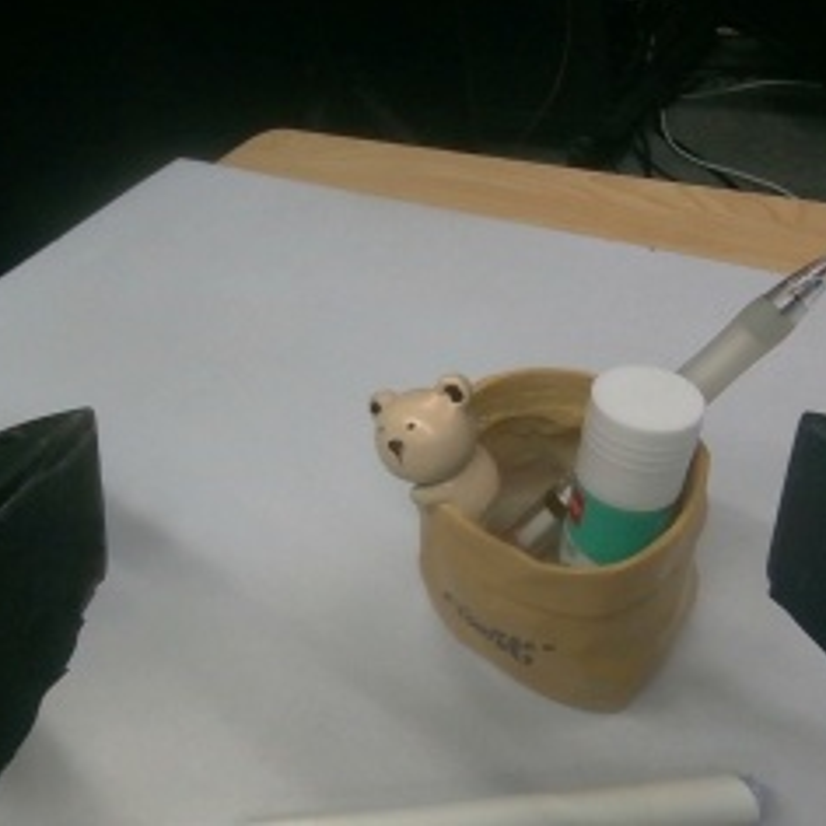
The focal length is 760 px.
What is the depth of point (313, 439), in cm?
34.5
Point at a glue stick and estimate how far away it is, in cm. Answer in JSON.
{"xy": [645, 407], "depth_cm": 17.2}
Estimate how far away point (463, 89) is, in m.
1.54
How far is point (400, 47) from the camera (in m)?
1.50
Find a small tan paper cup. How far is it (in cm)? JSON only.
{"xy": [575, 624], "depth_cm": 19.4}
